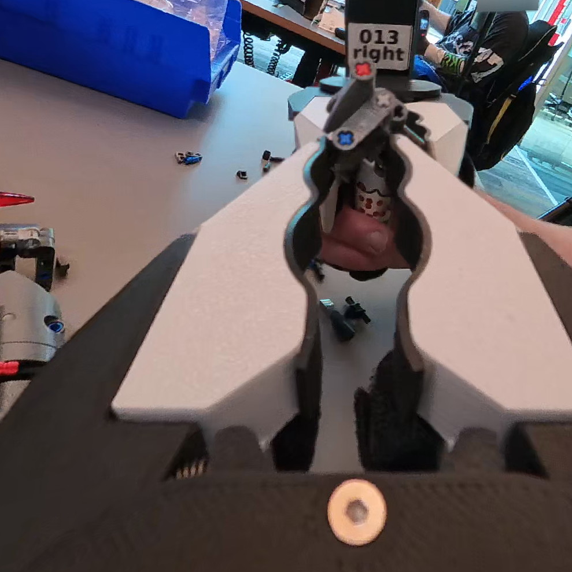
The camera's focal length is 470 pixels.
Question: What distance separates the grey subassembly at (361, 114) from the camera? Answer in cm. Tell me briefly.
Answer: Roughly 12.8 centimetres from the viewpoint.

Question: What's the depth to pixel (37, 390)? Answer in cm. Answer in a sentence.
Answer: Pixel (37, 390) sits about 7.6 centimetres away.

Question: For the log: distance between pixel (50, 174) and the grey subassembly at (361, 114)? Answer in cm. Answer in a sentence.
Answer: The distance is about 29.4 centimetres.

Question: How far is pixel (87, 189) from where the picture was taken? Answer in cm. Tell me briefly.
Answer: Roughly 35.2 centimetres.

